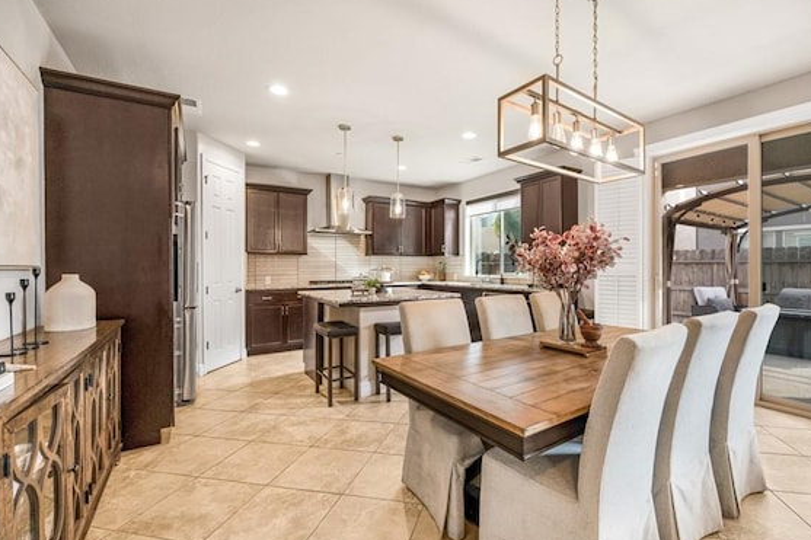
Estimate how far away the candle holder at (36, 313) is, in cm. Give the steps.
Endpoints: (40, 267), (35, 348)
Physical size ≈ 36.5 cm
Size in the image = √((40 − 35)² + (348 − 267)²) = 81 px
Focal length ≈ 400 px
Depth = focal length × physical size / size in the image = 400 × 36.5 / 81 = 180.2 cm
